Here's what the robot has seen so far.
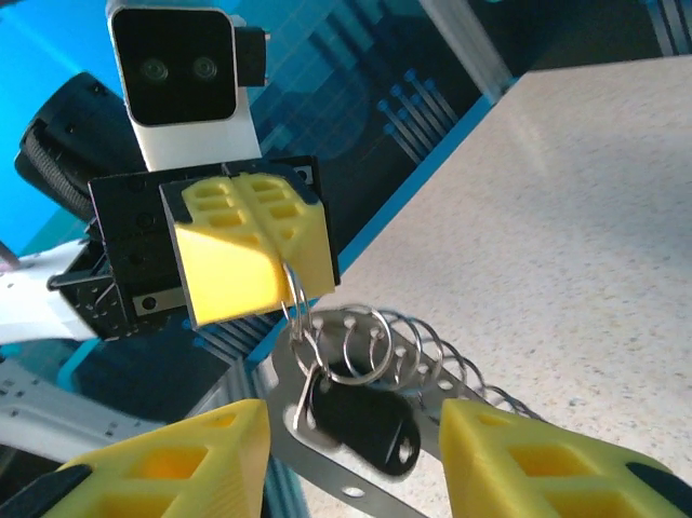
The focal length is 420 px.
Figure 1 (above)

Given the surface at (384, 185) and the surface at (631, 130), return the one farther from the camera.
surface at (384, 185)

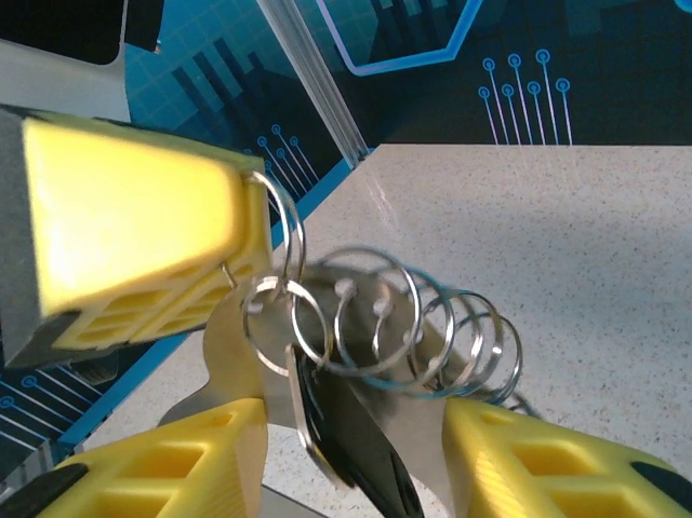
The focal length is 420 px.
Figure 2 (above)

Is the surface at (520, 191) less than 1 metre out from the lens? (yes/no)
Yes

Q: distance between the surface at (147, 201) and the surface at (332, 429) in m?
0.059

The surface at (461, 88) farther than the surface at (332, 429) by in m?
0.526

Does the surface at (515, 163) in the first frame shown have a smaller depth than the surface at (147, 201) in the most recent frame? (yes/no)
No

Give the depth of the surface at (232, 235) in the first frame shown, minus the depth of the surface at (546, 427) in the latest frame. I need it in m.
0.053

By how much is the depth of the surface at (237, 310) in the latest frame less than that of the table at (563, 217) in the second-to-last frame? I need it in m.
0.391

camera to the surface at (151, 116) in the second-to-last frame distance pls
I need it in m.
0.164

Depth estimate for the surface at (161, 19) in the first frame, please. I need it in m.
0.148

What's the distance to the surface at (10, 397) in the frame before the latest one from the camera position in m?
0.393

